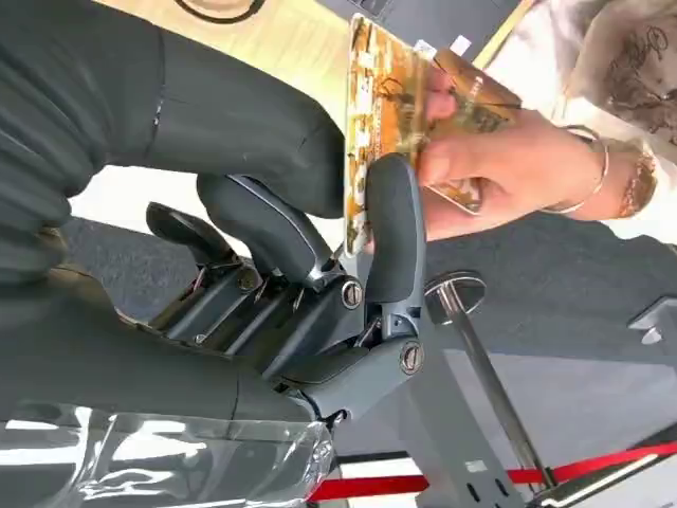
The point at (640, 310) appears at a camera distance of 272.9 cm.
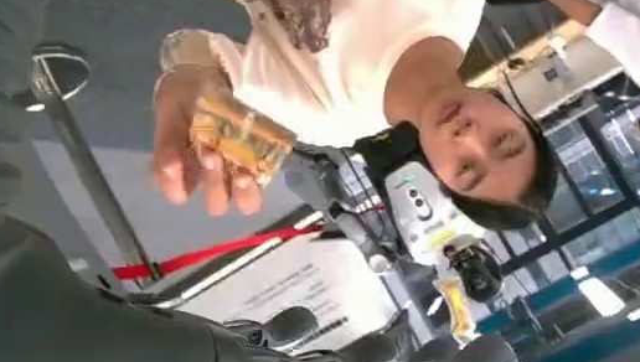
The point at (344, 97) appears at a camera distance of 86.2 cm.
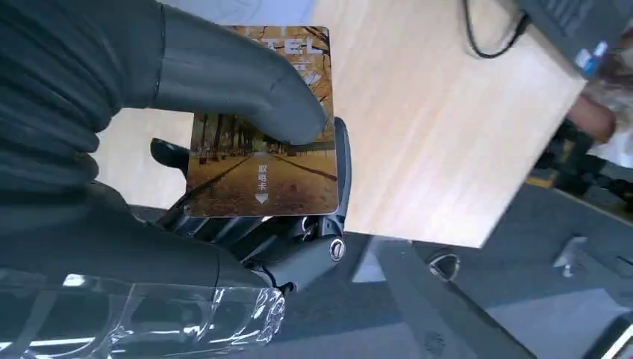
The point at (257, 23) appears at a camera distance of 20.6 cm.
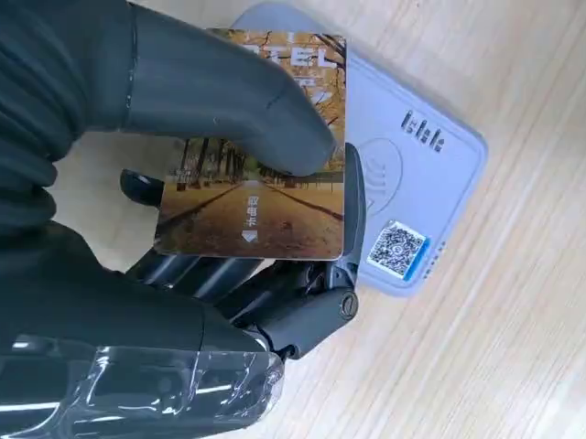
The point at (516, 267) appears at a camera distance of 21.7 cm.
